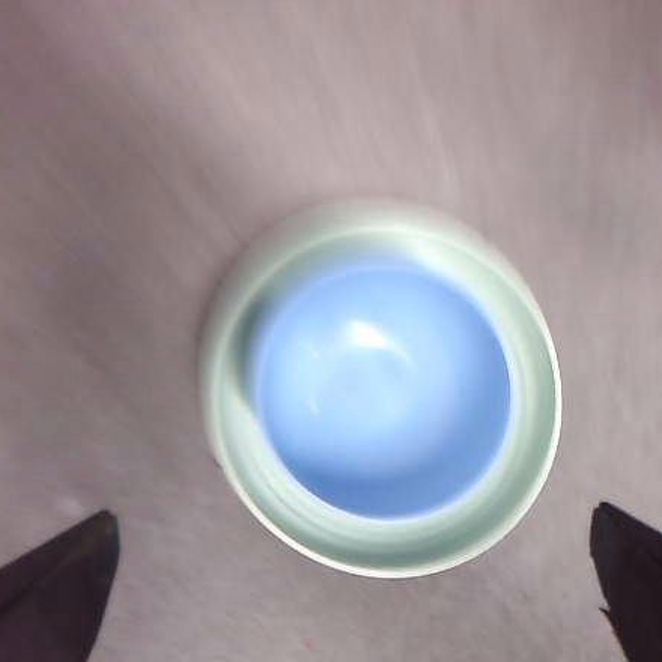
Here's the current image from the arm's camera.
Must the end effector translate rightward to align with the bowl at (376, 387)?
yes
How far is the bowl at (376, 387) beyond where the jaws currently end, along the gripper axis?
roughly 10 inches
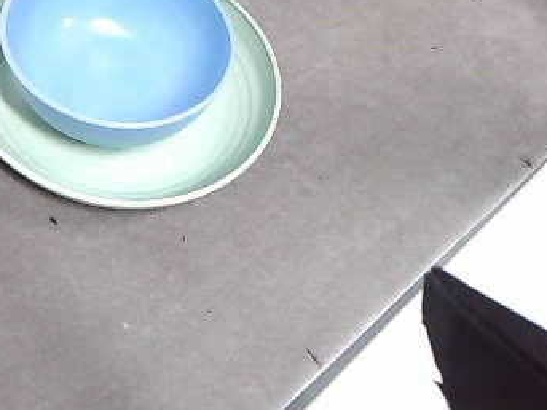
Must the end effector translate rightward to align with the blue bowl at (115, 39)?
no
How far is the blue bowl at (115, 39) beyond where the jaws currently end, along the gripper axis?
roughly 14 inches
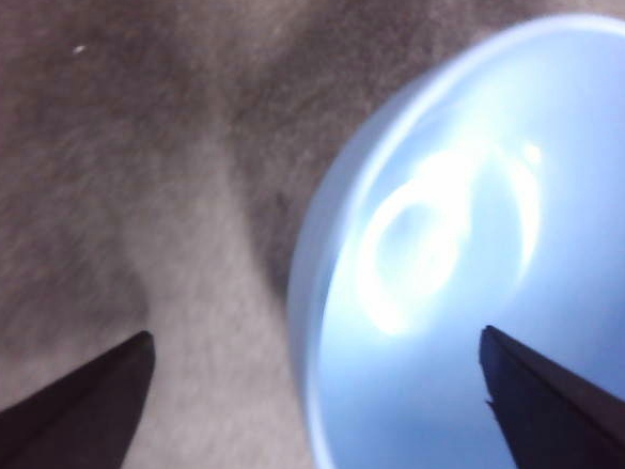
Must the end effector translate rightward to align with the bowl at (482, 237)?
yes
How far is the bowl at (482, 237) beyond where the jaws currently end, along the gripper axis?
roughly 2 inches
